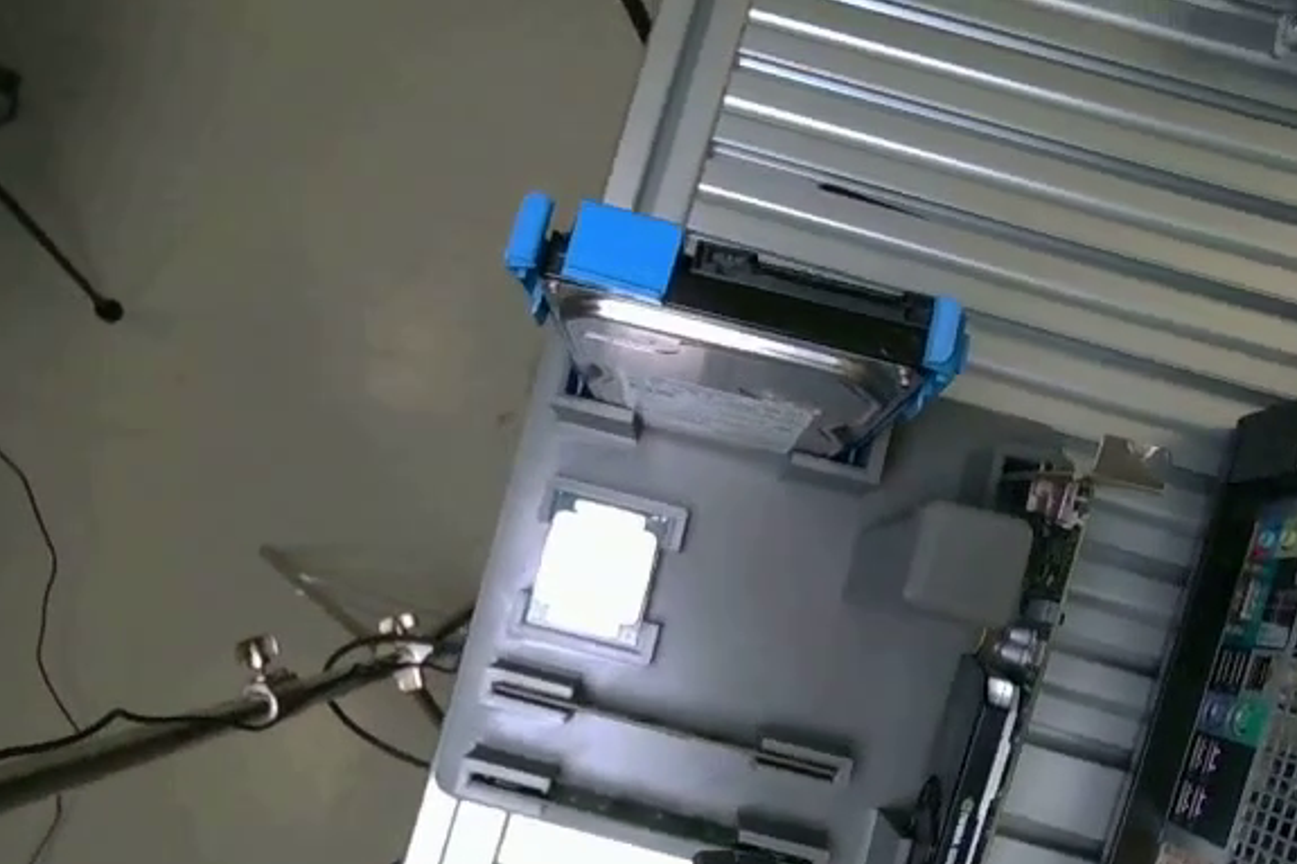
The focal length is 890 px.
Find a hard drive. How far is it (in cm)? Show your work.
Position in the image: (754, 355)
Edge pixels: (537, 291), (926, 399)
Size in pixels = sqrt((926 - 537)^2 + (399 - 291)^2) = 404 px
True size ≈ 10.6 cm
Distance from the camera = focal length * true size / size in pixels = 890 * 10.6 / 404 = 23.4 cm
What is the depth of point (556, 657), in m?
0.358
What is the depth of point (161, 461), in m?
1.248
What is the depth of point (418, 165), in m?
1.254
